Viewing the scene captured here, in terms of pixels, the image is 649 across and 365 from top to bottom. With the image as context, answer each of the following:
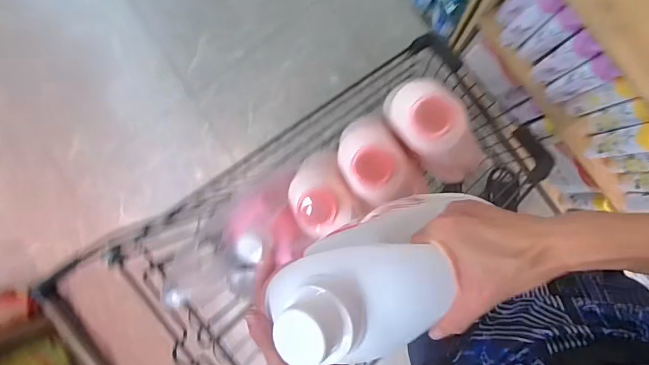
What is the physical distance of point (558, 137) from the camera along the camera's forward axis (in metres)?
0.93

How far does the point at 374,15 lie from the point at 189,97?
0.72m

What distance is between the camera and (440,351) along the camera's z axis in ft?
1.68

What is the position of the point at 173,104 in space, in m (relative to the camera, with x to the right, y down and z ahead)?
(-0.555, -0.288, 1.461)

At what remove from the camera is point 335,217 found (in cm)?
65.3

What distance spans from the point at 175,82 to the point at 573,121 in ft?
4.11

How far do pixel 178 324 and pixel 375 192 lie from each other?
355 mm

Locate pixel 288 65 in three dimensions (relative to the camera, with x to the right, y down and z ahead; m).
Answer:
(-0.125, -0.399, 1.365)

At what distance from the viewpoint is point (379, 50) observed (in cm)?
139.4

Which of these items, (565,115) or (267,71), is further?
(267,71)

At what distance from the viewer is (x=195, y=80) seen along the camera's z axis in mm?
1444

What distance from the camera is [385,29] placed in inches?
54.30

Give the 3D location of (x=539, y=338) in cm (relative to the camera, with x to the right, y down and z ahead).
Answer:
(21.1, 15.3, 39.1)

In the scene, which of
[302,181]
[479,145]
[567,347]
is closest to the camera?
[567,347]

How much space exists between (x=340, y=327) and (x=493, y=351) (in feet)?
0.72

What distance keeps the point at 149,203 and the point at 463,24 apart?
47.42 inches

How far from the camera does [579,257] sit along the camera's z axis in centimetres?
26.6

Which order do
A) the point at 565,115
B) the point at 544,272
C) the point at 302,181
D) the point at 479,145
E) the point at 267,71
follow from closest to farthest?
the point at 544,272, the point at 302,181, the point at 479,145, the point at 565,115, the point at 267,71

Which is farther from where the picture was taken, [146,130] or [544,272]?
[146,130]

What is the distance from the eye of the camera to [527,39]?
2.784 feet

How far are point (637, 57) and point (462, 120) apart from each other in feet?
0.95

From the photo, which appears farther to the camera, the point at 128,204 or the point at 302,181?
the point at 128,204

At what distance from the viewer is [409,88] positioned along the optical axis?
62.7 centimetres
